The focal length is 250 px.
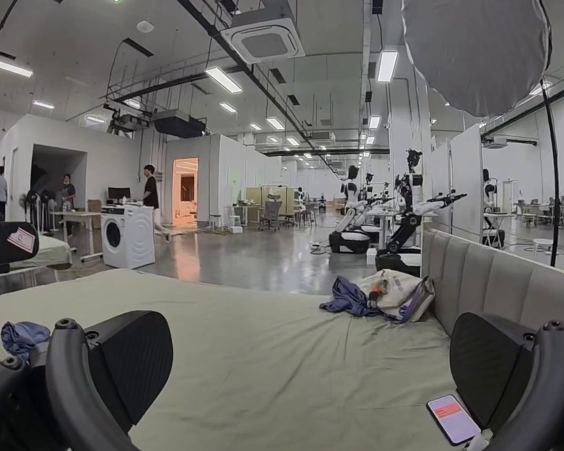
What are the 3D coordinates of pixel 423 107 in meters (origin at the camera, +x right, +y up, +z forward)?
(3.635, 3.013, 5.284)

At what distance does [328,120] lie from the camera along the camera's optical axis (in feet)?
25.85

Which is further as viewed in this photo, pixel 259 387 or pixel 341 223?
pixel 341 223

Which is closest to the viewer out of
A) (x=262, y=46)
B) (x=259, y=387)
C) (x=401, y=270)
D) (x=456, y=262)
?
(x=259, y=387)

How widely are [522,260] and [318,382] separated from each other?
1.937 feet

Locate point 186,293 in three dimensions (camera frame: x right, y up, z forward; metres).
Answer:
(-0.515, -0.370, 1.263)

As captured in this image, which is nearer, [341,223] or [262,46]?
[262,46]

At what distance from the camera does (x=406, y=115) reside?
5.52m

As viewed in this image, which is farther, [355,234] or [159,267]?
[355,234]

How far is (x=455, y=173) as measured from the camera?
2772 mm

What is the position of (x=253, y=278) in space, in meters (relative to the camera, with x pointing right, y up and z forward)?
(-0.365, -0.674, 3.173)

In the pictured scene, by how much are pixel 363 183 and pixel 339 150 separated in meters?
3.07

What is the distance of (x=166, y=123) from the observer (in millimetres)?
6741

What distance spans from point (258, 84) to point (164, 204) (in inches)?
188.67

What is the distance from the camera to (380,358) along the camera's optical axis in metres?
0.67

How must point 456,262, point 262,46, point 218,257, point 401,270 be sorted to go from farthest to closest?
point 218,257 → point 262,46 → point 401,270 → point 456,262

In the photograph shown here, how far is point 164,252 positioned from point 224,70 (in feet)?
12.82

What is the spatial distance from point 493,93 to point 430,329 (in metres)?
1.02

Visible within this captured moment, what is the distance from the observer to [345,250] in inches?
171.18

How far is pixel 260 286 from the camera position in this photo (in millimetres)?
2845

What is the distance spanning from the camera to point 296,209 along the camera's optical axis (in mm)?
7581

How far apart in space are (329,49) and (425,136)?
358.6 centimetres

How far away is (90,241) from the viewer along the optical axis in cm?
328.7
